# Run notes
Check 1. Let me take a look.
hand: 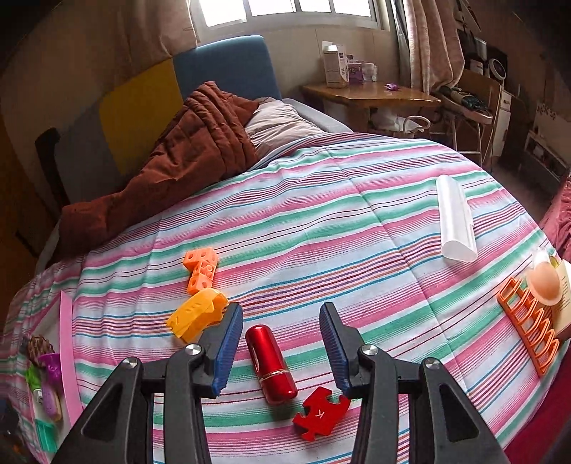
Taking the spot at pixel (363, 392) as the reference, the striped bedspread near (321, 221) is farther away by 206 millimeters.
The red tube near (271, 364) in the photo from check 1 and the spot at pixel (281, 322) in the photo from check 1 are 51 millimeters apart.
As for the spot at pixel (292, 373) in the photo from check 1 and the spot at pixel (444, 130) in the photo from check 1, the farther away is the spot at pixel (444, 130) in the photo from check 1.
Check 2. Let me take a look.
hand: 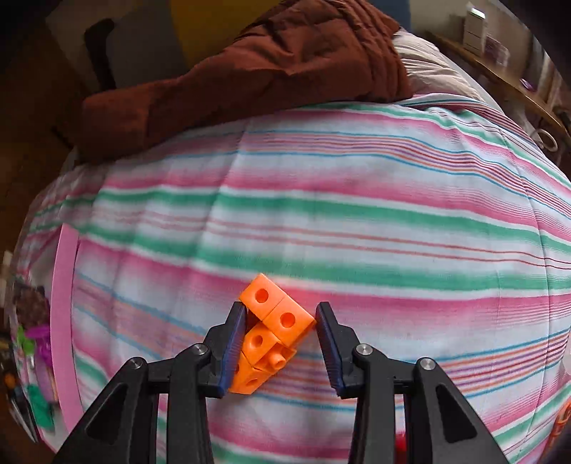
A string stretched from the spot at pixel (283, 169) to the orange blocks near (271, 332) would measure 123 millimeters.
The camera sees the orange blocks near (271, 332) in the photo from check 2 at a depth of 102 millimeters.
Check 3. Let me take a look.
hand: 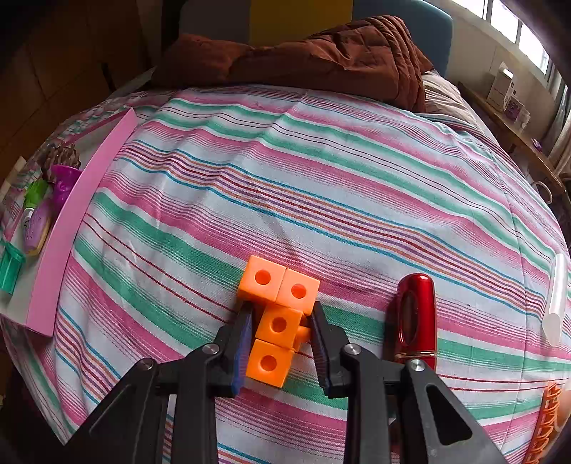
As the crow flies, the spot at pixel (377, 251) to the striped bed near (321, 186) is 68 millimeters.
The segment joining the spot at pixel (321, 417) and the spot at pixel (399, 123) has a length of 314 millimeters.
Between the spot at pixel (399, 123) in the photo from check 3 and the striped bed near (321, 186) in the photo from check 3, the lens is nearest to the striped bed near (321, 186) in the photo from check 3.
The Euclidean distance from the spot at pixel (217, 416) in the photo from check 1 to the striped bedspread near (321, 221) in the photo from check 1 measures 245 millimeters.
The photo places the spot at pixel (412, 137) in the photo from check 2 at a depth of 158 millimeters.
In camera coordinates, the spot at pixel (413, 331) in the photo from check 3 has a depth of 96 millimeters.
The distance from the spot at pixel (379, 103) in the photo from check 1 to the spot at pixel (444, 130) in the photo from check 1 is 962 millimeters.
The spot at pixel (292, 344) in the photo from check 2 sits 100 millimeters from the camera.
